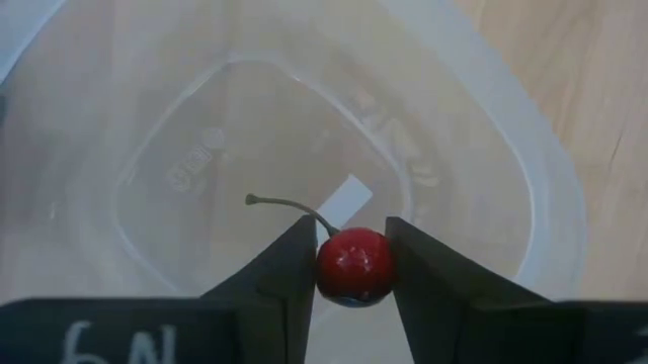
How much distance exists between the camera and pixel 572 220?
14.2cm

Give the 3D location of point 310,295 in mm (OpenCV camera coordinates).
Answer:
(-4, 30, 88)

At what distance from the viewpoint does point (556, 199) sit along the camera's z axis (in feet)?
0.461

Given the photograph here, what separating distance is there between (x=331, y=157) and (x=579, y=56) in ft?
0.352

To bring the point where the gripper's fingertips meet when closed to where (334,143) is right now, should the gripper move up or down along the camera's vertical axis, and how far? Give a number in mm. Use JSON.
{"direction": "up", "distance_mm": 34}

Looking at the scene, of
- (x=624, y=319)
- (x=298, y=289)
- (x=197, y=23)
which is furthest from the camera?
(x=197, y=23)

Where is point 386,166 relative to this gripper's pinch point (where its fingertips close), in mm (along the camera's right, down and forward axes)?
(14, -25, 26)

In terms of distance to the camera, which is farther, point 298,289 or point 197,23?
point 197,23

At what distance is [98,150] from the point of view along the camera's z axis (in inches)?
5.35

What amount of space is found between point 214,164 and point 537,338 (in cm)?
12.2

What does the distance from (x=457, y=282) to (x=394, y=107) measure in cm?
8.5

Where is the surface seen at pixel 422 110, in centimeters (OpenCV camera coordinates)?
(4.0, -2.9, 13.3)

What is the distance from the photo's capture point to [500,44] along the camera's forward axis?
0.131m

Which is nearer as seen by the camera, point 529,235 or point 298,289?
point 298,289

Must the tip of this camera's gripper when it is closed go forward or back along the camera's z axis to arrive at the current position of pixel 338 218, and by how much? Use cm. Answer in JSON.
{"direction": "forward", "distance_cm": 2.9}

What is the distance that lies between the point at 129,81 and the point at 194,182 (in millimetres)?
48

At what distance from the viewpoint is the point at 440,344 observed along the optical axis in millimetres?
68

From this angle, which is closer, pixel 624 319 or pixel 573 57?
pixel 624 319

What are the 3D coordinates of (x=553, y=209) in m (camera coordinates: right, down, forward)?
(0.099, 0.012, 0.141)

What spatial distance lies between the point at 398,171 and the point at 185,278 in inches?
4.04

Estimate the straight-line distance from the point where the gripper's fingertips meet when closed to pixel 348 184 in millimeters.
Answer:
32

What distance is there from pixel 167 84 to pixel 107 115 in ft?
0.093

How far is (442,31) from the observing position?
0.130 m

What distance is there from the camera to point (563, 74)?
5.20 inches

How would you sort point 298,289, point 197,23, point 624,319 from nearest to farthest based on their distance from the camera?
1. point 624,319
2. point 298,289
3. point 197,23

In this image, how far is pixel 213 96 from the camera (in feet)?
0.432

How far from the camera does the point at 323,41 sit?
0.420 ft
